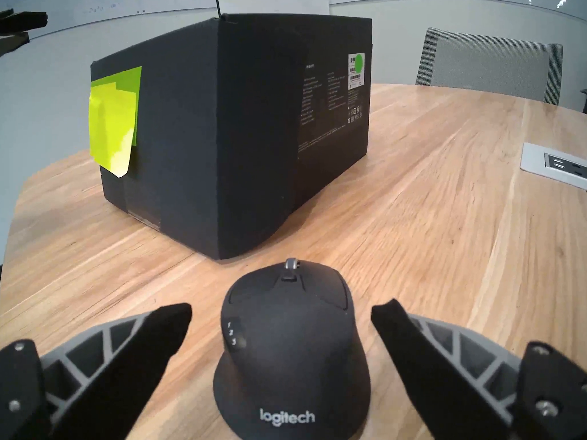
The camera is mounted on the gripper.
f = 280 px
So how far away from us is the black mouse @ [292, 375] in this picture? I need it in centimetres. Its depth is about 9.8 centimetres.
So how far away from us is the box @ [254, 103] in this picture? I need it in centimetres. Its depth is about 16.6 centimetres.
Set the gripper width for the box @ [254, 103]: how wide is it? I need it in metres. It's about 0.151 metres across.
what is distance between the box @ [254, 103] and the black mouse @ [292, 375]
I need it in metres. About 0.149 metres apart.
